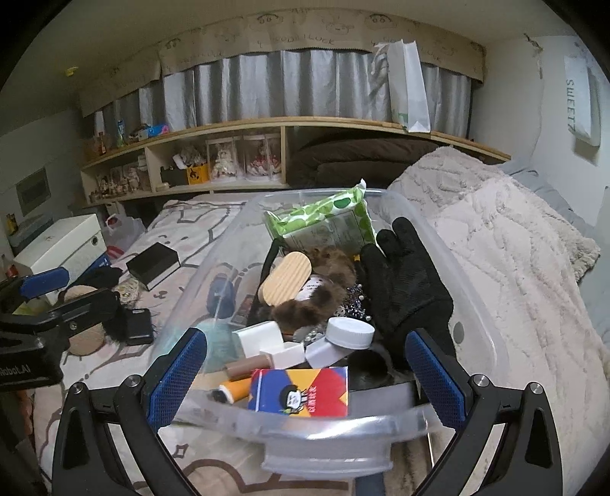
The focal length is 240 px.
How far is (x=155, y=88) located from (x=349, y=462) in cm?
168.5

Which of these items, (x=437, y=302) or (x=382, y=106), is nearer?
(x=437, y=302)

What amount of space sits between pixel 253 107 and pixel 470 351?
1.292 m

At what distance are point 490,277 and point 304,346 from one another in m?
0.302

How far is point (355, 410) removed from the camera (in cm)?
17.3

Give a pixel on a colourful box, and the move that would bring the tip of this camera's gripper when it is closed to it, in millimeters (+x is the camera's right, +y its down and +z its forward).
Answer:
[299,389], offset (-7, 73, 51)

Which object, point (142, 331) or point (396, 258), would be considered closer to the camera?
point (396, 258)

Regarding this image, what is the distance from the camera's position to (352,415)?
0.559 ft

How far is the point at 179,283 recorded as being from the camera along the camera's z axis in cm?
48.7

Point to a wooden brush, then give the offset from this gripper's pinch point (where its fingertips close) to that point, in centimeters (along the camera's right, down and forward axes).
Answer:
(284, 282), offset (-3.1, -0.8, 18.2)

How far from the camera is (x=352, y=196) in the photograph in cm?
34.4

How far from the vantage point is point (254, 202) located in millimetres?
374

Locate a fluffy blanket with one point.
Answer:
(515, 267)

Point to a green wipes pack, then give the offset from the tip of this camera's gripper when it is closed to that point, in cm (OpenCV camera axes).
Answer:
[324,225], offset (2.6, -9.2, 22.6)

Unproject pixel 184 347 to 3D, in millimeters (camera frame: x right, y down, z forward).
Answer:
(-52, 37, 85)

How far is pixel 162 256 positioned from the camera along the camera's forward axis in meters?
0.492

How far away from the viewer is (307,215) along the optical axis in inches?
14.64

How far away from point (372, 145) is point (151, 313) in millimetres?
847

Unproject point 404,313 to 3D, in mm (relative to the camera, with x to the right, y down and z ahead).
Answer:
(92, 49, 206)

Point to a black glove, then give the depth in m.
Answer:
[404,282], 0.232 m

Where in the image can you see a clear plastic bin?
[471, 292]

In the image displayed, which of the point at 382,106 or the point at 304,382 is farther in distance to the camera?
the point at 382,106

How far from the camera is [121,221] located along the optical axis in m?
0.869
